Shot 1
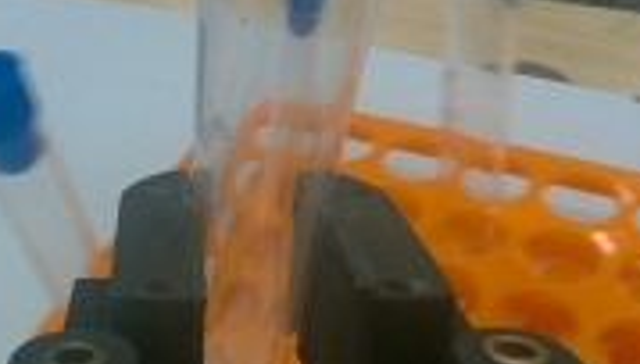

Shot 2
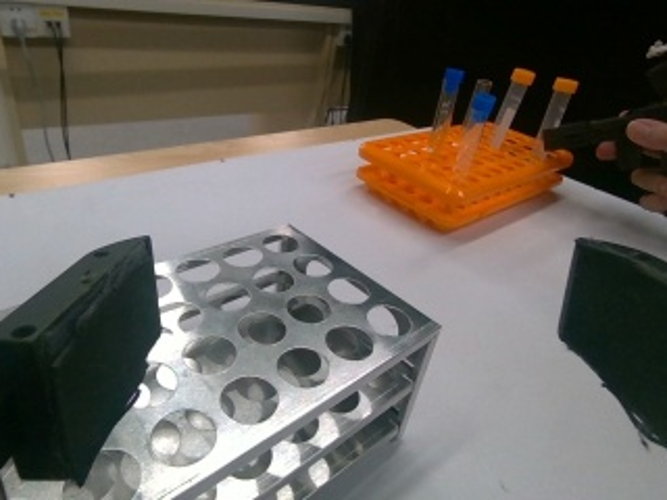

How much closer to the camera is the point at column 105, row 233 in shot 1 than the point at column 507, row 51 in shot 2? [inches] 37.4 inches
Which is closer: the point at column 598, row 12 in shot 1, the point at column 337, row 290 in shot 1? the point at column 337, row 290 in shot 1
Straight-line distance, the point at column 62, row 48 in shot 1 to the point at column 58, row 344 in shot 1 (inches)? 13.5 inches
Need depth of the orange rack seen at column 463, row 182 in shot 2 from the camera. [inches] 15.9 inches
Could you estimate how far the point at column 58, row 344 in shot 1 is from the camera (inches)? 2.8 inches
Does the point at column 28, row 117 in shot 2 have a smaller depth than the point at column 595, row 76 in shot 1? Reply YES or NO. NO
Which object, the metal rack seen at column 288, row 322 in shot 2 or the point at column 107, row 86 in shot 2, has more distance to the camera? the point at column 107, row 86 in shot 2
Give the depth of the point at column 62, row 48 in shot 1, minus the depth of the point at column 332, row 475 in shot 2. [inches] 7.7 inches
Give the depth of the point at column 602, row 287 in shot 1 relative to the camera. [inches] 7.7 inches
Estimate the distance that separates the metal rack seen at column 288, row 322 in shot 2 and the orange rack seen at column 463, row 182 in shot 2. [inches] 10.9 inches
